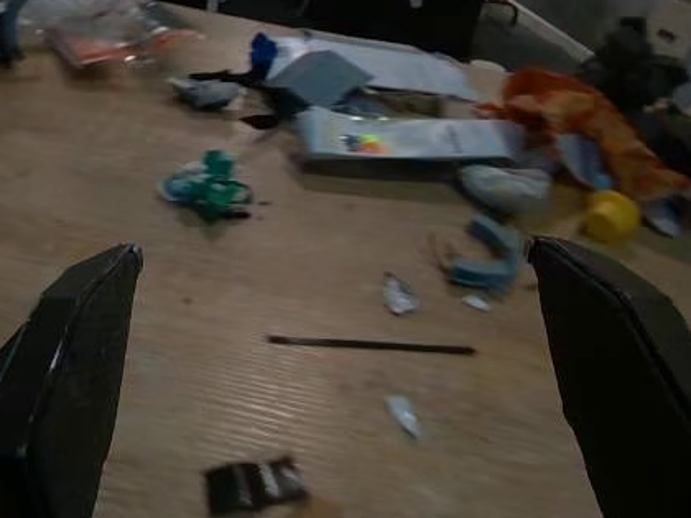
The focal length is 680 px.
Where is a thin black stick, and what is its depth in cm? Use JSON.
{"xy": [371, 344], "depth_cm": 30.7}
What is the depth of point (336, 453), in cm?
25.1
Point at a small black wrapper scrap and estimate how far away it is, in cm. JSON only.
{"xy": [257, 482], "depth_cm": 23.6}
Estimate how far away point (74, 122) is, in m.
0.456
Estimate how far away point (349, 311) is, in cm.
32.4
